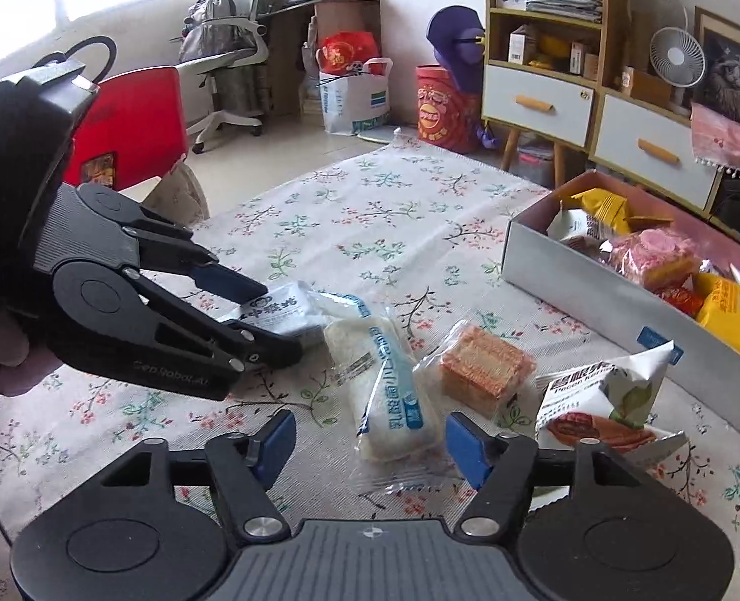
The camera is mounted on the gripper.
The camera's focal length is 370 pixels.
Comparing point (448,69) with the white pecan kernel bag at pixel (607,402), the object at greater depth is point (448,69).
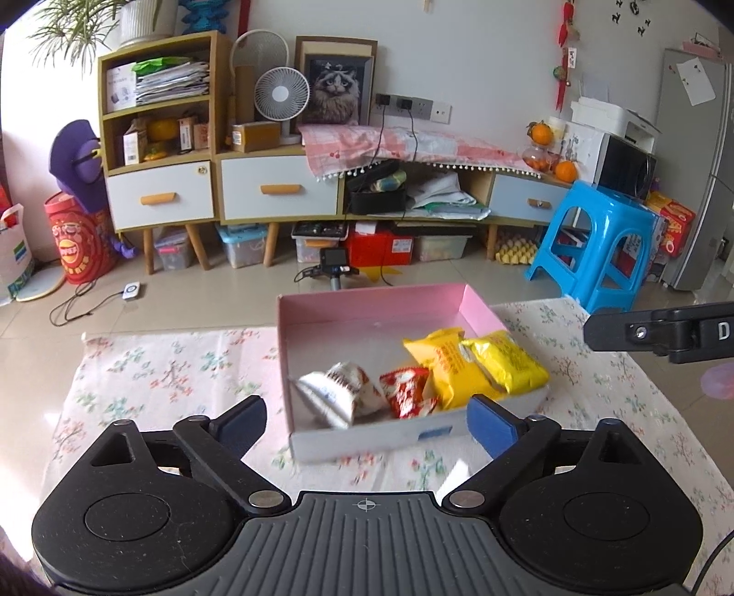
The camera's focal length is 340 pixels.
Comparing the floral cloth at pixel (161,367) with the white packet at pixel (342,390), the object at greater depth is the floral cloth.
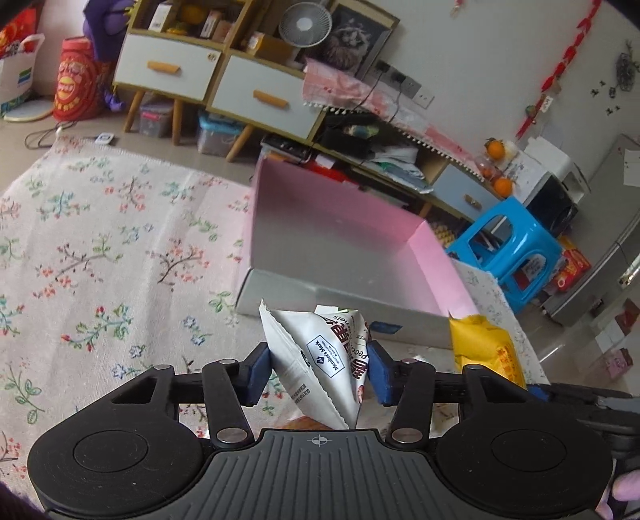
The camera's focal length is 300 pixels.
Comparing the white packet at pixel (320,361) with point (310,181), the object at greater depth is point (310,181).
